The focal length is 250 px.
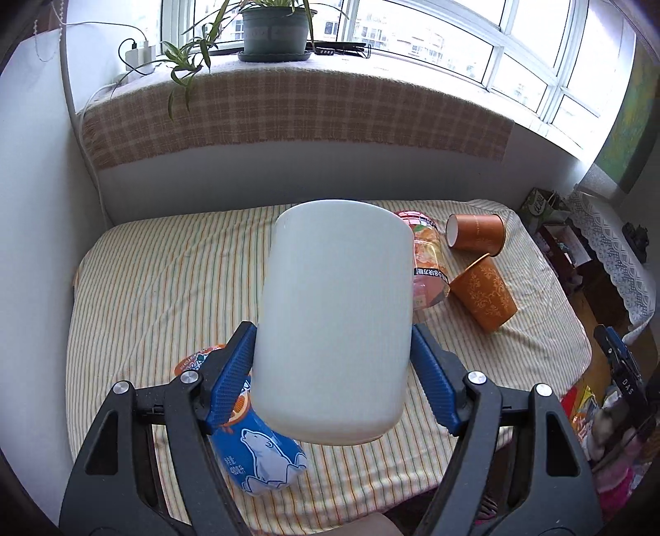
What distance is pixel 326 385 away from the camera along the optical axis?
8.4cm

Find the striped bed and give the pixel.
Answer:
(143,279)

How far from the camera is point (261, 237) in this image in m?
0.33

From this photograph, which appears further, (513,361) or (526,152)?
(526,152)

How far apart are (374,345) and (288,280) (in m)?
0.04

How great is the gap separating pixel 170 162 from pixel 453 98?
54.1 centimetres

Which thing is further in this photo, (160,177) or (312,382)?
(160,177)

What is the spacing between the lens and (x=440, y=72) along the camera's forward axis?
916 mm

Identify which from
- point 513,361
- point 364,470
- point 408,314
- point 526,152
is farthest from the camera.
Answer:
point 526,152

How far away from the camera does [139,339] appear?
21.5 cm

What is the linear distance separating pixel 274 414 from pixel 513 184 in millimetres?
843

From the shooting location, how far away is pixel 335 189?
49.7 cm

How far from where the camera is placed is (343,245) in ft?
0.33

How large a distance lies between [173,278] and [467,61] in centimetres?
160.3

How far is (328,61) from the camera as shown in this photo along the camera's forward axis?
15.37 inches

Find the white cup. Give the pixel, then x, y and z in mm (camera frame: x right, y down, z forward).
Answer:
(335, 318), at (2, 21, 92)

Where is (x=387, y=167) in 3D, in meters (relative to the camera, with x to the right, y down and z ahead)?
(0.115, -0.189, 0.485)

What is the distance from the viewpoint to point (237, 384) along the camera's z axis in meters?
0.09

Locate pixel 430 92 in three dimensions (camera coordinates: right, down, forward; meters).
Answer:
(0.181, -0.308, 0.368)
